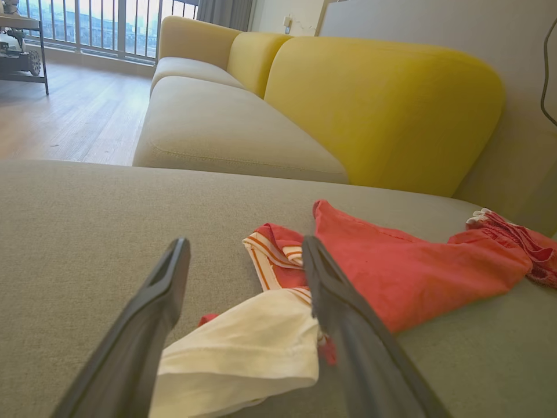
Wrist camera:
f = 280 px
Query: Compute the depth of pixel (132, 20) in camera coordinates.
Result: The depth of pixel (132, 20) is 315.1 centimetres.
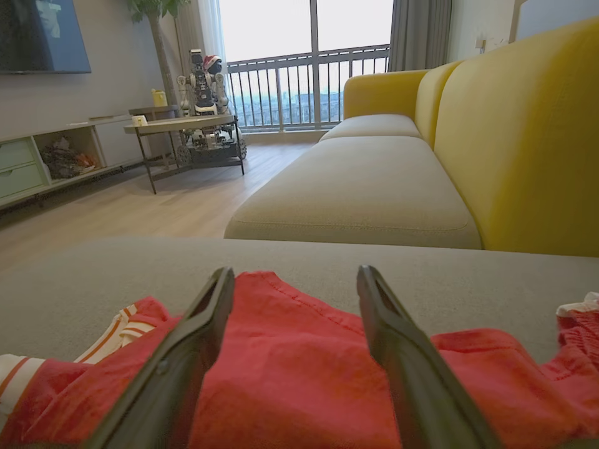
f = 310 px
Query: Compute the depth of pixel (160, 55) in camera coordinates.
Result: The depth of pixel (160, 55) is 326.3 centimetres.
